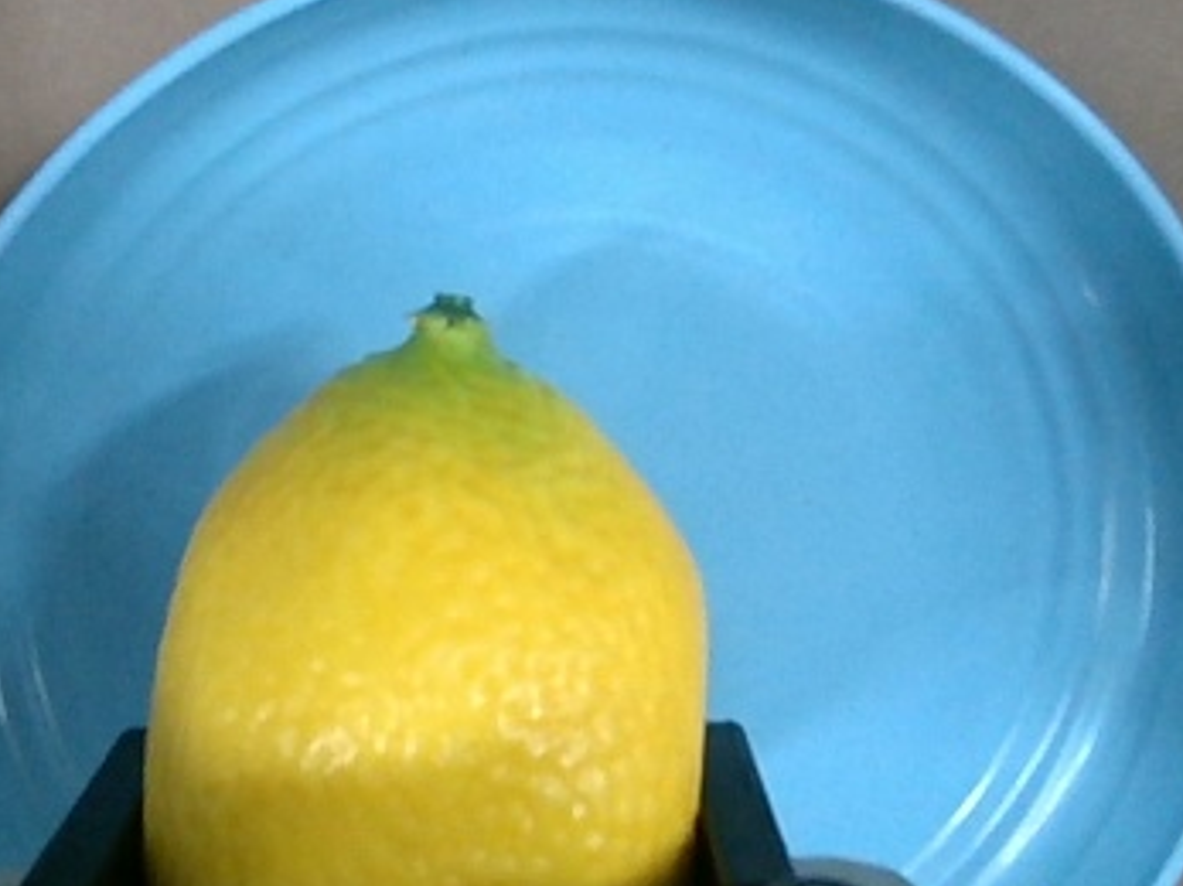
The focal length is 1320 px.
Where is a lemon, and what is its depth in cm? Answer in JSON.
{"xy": [431, 673], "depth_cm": 11.7}
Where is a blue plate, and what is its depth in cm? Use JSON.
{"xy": [871, 298], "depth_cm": 19.5}
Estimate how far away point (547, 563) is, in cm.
12.4
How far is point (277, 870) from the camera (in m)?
0.116
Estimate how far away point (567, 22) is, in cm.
18.5
